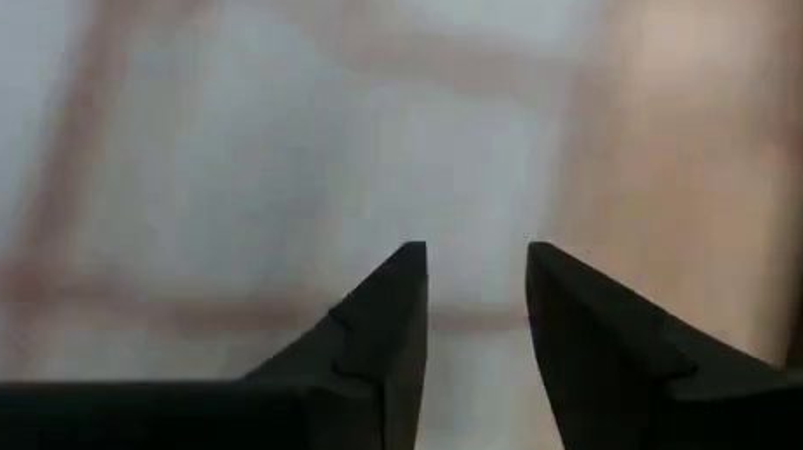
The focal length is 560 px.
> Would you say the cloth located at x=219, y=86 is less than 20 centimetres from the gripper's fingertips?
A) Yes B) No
A) Yes
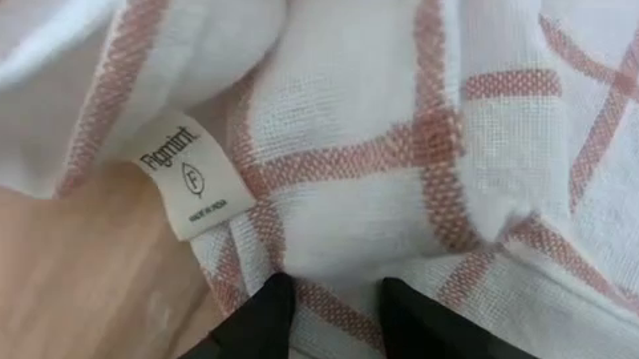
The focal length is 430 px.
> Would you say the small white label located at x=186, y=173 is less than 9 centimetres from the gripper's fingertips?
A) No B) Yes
B) Yes
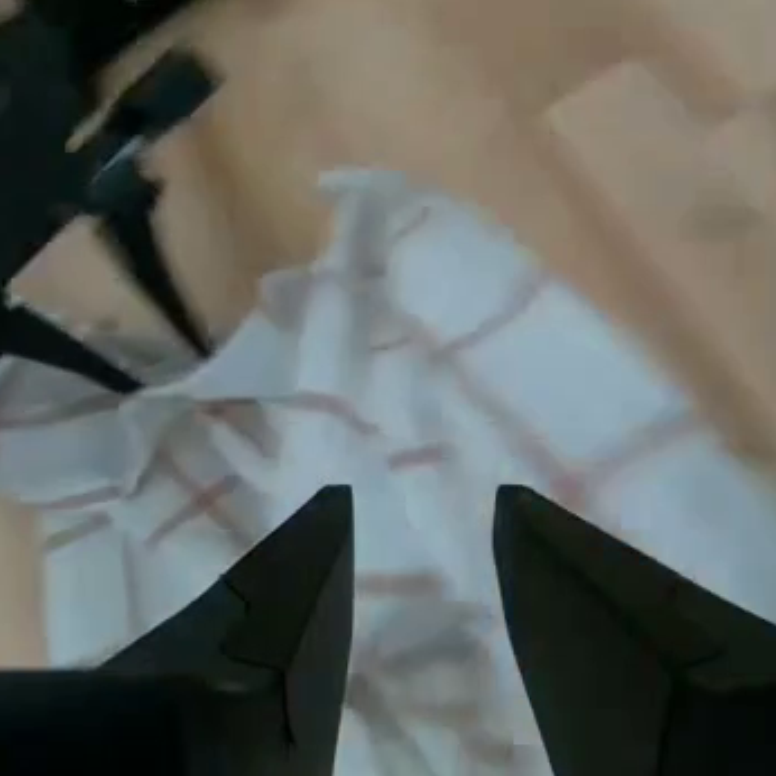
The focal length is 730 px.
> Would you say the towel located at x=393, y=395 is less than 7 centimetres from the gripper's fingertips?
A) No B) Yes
A) No
